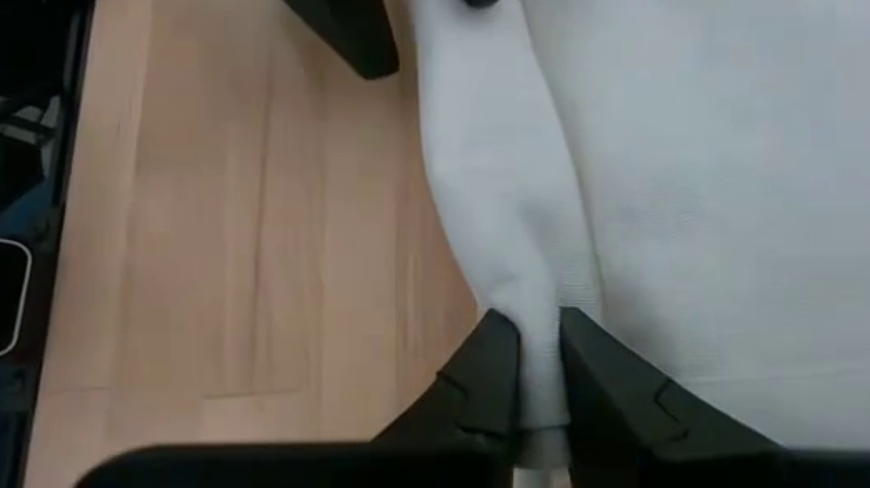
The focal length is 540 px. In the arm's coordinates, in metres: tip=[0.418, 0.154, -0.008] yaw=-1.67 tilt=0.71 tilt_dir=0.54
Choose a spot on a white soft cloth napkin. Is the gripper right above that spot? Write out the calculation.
White soft cloth napkin: at (720, 112)
Going straight down, the gripper lands at: (543, 328)
Error right in the picture ≈ 0.036 m
Error up in the picture ≈ 0.041 m
Picture right, in the arm's axes = (cos(yaw), sin(yaw)) = (cos(-1.67), sin(-1.67)) = (-0.099, -0.995)
Picture up, in the arm's axes = (-sin(yaw), cos(yaw)) = (0.995, -0.099)
Move = error right * picture right + error up * picture up = 0.036 * (-0.099, -0.995) + 0.041 * (0.995, -0.099) = (0.037, -0.040) m
Target = tip + move = (0.418, 0.154) + (0.037, -0.040) = (0.455, 0.114) m
Length of the move = sqrt(0.037^2 + (-0.040)^2) = 0.054 m
Lined up (within 0.02 m)? 0.054 >= 0.02, so no
